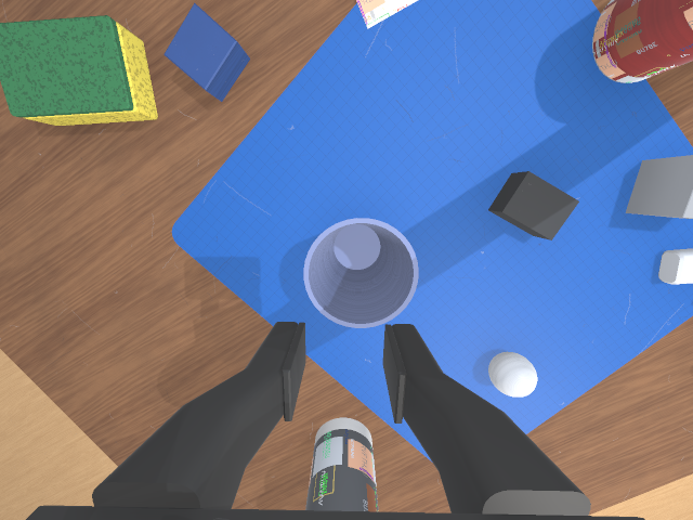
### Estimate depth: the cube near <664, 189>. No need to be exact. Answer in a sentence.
From where the picture was taken, the cube near <664, 189> is about 218 mm away.

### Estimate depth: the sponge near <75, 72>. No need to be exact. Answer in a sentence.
From where the picture was taken, the sponge near <75, 72> is about 197 mm away.

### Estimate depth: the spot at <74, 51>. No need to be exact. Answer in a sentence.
From where the picture was taken, the spot at <74, 51> is about 194 mm away.

